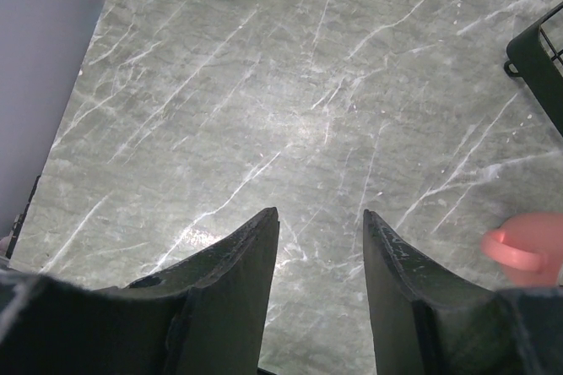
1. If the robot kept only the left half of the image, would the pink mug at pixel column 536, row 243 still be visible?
no
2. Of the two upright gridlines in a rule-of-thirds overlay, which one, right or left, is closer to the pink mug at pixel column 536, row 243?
right
